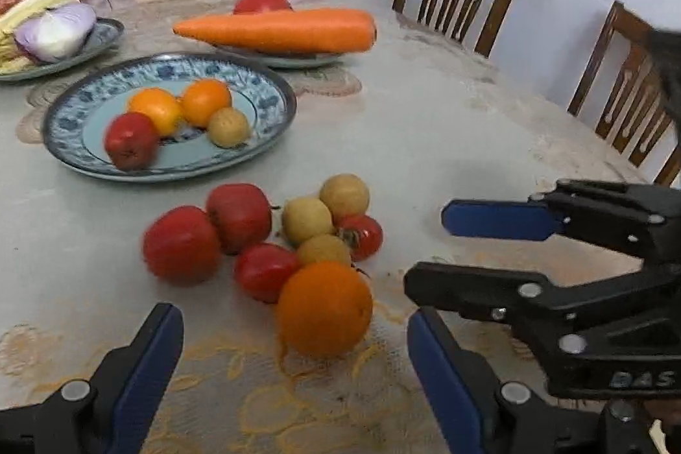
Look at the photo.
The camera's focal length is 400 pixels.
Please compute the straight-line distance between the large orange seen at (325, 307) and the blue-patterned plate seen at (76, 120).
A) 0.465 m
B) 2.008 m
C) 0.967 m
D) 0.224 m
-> D) 0.224 m
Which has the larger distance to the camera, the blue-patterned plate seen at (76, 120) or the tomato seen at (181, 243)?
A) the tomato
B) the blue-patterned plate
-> B) the blue-patterned plate
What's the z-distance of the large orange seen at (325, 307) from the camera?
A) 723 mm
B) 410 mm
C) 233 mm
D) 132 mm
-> D) 132 mm
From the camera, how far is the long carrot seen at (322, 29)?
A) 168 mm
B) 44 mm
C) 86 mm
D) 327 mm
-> D) 327 mm
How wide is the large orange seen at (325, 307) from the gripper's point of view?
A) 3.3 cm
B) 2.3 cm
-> A) 3.3 cm
